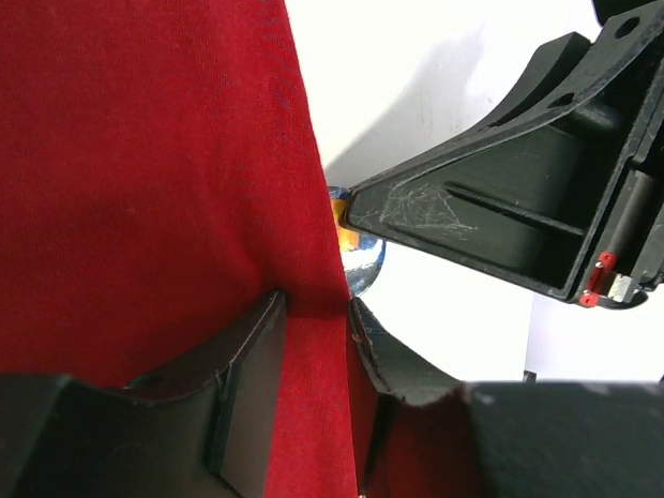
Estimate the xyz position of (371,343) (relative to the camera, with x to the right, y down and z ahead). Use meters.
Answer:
(0.009, 0.021, 0.095)

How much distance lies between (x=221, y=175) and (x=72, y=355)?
58 millimetres

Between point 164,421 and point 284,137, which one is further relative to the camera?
point 284,137

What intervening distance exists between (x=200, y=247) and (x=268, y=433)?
0.05m

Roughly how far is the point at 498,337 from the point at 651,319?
24.2cm

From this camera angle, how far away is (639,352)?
55.5 cm

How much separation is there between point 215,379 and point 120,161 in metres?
0.06

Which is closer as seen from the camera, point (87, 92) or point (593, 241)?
point (87, 92)

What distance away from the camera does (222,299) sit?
0.422ft

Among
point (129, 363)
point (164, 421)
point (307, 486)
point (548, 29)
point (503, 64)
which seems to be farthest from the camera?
point (548, 29)

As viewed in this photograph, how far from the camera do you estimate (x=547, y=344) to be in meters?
0.63

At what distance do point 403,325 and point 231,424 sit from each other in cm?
18.0

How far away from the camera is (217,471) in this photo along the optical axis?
0.07 metres

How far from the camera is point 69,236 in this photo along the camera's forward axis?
9.0 cm

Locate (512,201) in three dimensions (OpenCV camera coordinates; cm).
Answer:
(6.2, -1.6, 14.5)

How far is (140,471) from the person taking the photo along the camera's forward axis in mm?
46

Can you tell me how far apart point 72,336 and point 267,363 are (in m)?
0.05

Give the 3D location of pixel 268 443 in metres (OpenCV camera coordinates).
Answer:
(-0.018, 0.053, 0.114)

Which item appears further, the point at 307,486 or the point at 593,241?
the point at 307,486

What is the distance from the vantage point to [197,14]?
0.329ft

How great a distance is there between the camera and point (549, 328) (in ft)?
2.03

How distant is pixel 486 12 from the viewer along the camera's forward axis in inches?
9.60

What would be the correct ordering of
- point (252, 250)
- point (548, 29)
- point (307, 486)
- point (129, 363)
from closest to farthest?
point (129, 363) < point (252, 250) < point (307, 486) < point (548, 29)
